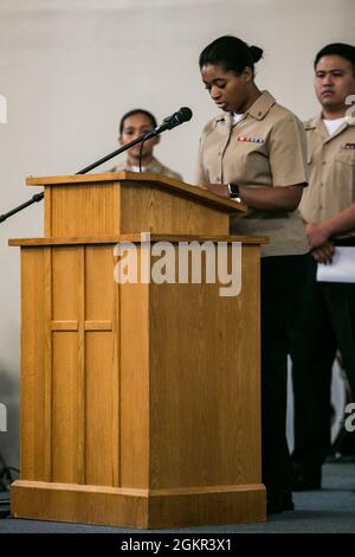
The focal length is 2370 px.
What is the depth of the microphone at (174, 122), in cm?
668.0
